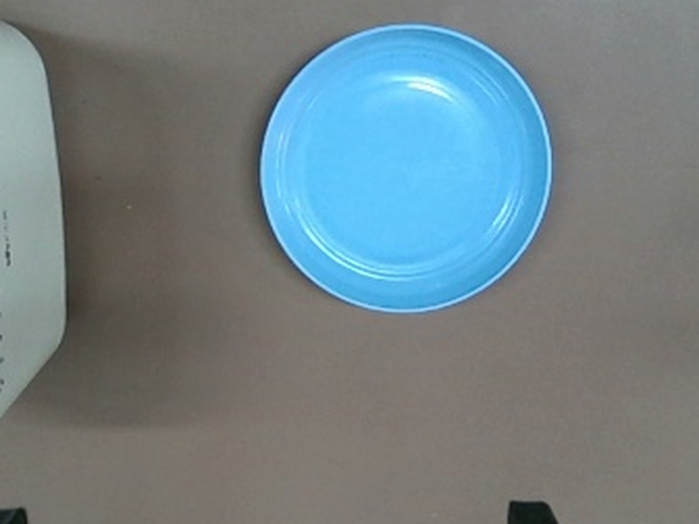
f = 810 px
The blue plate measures 198 millimetres across.
